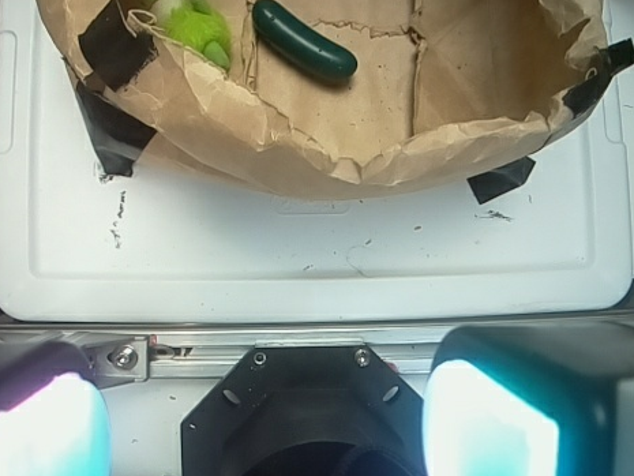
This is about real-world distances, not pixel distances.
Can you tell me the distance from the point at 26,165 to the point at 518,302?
0.334m

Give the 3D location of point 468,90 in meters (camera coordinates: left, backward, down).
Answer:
(-0.099, -0.300, -0.095)

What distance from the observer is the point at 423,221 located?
0.300m

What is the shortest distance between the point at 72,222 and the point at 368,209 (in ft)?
0.629

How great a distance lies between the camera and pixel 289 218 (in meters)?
0.288

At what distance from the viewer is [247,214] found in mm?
285

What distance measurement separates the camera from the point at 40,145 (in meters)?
0.269

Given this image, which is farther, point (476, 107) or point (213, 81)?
point (476, 107)

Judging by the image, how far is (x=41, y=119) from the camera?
270 millimetres

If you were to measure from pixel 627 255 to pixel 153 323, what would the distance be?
0.318 meters

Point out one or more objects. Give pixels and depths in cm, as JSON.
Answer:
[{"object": "pickle", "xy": [304, 41], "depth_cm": 27.1}]

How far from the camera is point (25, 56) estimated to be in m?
0.269

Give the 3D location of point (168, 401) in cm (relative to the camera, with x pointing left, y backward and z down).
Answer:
(9.4, -28.1, 10.5)

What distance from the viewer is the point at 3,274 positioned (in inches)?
10.59

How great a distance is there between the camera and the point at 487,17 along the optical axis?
0.300 metres

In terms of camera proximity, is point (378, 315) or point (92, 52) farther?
point (378, 315)

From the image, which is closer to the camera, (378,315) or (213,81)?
(213,81)

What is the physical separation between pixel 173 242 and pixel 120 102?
122mm
